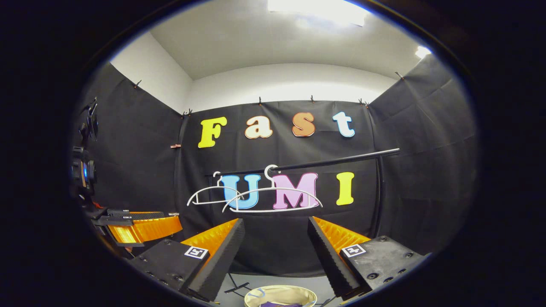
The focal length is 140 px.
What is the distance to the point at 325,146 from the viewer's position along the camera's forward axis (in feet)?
3.361

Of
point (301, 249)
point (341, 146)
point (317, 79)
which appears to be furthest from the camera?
point (317, 79)

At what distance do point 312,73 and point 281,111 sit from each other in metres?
1.238

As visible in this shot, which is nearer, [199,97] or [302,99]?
[302,99]

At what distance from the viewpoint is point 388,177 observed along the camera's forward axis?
0.834 m

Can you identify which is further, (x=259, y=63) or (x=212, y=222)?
(x=259, y=63)

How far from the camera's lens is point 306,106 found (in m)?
1.150

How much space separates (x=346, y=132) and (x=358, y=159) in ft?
2.922

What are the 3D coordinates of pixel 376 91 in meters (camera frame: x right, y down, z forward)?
(1.792, -1.291, 1.579)

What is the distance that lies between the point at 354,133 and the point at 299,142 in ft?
1.747

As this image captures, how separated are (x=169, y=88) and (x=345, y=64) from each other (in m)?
2.987

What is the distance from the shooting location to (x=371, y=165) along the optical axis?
3.068 feet

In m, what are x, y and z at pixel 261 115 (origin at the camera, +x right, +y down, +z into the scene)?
(-0.107, -0.399, 1.129)

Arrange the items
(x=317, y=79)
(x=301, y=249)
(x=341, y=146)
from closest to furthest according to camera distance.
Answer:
1. (x=301, y=249)
2. (x=341, y=146)
3. (x=317, y=79)

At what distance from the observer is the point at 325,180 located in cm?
92.6

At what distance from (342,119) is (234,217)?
4.293 feet

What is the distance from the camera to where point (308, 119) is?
1.102m

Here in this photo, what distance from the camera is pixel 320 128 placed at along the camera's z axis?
1072mm

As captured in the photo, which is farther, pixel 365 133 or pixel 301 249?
pixel 365 133

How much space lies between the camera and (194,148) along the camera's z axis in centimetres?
106.0

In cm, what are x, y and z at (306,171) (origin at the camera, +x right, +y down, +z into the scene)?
(23.1, 12.0, 95.3)

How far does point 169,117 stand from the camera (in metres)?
1.020

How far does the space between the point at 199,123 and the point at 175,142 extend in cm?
31.7
